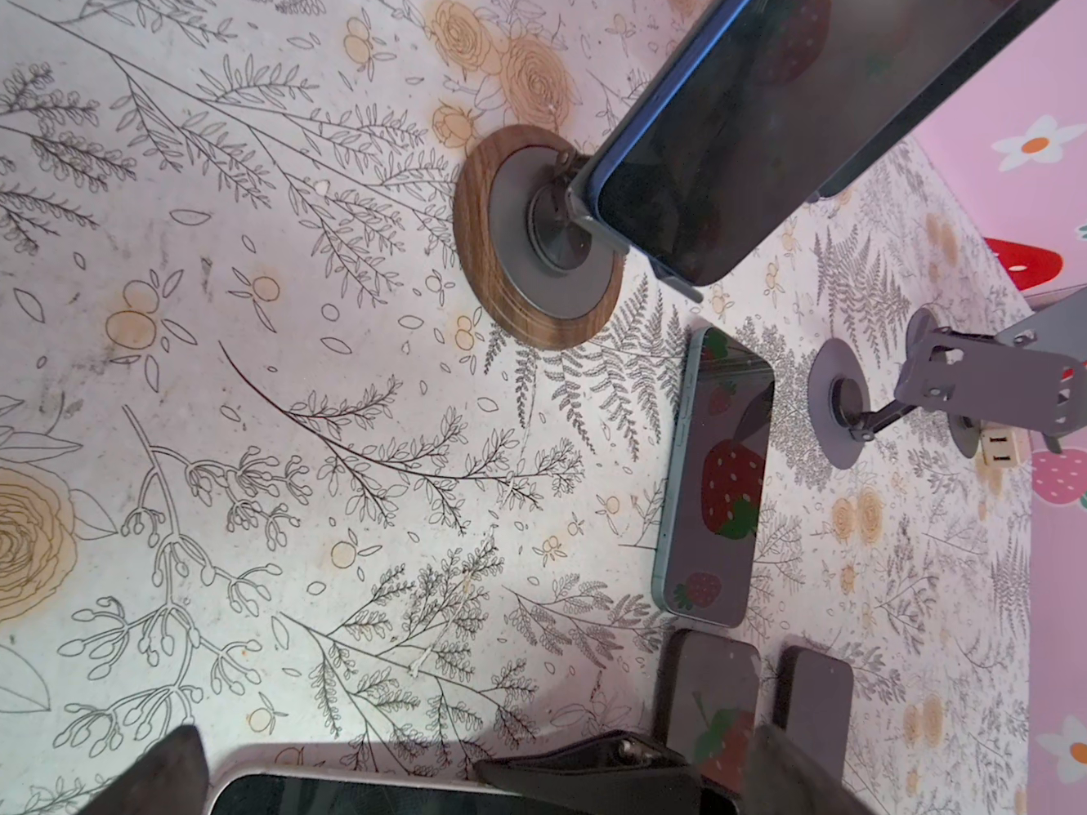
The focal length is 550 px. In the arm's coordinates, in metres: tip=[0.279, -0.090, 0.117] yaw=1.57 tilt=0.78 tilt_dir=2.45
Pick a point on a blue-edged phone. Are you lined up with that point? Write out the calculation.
Blue-edged phone: pixel (852, 24)
Where the gripper would land if lowered straight down: (298, 636)
Error right in the image ≈ 0.109 m
Error up in the image ≈ 0.162 m
Image right, in the arm's axes = (cos(yaw), sin(yaw)) = (cos(1.57), sin(1.57)) = (0.001, 1.000)
Image up, in the arm's axes = (-sin(yaw), cos(yaw)) = (-1.000, 0.001)
Move = error right × image right + error up × image up = 0.109 × (0.001, 1.000) + 0.162 × (-1.000, 0.001) = (-0.162, 0.109) m
New position = tip + move = (0.279, -0.090) + (-0.162, 0.109) = (0.117, 0.019) m
Length of the move = √((-0.162)² + 0.109²) = 0.195 m
Lined up (within 0.02 m)? 0.195 ≥ 0.02, so no
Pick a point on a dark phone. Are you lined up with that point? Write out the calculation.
Dark phone: pixel (814, 694)
Where the gripper would land if lowered straight down: (298, 636)
Error right in the image ≈ 0.311 m
Error up in the image ≈ -0.068 m
Image right, in the arm's axes = (cos(yaw), sin(yaw)) = (cos(1.57), sin(1.57)) = (0.001, 1.000)
Image up, in the arm's axes = (-sin(yaw), cos(yaw)) = (-1.000, 0.001)
Move = error right × image right + error up × image up = 0.311 × (0.001, 1.000) + (-0.068) × (-1.000, 0.001) = (0.068, 0.311) m
New position = tip + move = (0.279, -0.090) + (0.068, 0.311) = (0.347, 0.221) m
Length of the move = √(0.068² + 0.311²) = 0.318 m
Lined up (within 0.02 m)? 0.318 ≥ 0.02, so no
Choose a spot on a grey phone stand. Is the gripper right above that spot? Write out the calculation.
Grey phone stand: pixel (1016, 378)
Where the gripper would land if lowered straight down: (298, 636)
Error right in the image ≈ 0.377 m
Error up in the image ≈ 0.107 m
Image right, in the arm's axes = (cos(yaw), sin(yaw)) = (cos(1.57), sin(1.57)) = (0.001, 1.000)
Image up, in the arm's axes = (-sin(yaw), cos(yaw)) = (-1.000, 0.001)
Move = error right × image right + error up × image up = 0.377 × (0.001, 1.000) + 0.107 × (-1.000, 0.001) = (-0.107, 0.377) m
New position = tip + move = (0.279, -0.090) + (-0.107, 0.377) = (0.172, 0.287) m
Length of the move = √((-0.107)² + 0.377²) = 0.392 m
Lined up (within 0.02 m)? 0.392 ≥ 0.02, so no
